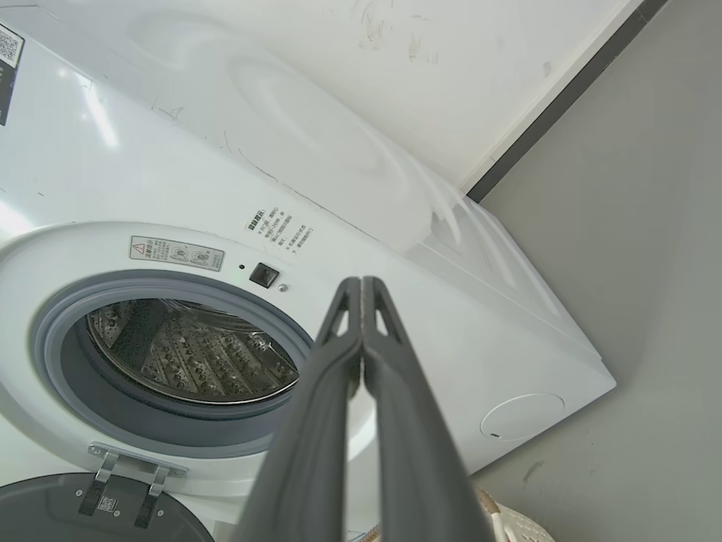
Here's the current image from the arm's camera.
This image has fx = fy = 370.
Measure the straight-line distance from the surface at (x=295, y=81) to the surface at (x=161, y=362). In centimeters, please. Roughly 57.1 centimeters.
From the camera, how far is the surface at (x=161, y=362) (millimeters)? It's about 703 millimeters away.
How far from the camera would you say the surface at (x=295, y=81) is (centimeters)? 61.5 centimeters.
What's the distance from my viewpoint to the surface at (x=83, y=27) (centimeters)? Depth: 27.3 centimeters.
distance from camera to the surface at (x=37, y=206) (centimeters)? Maybe 28.9 centimeters.
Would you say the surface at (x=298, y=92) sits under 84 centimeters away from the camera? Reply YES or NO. YES
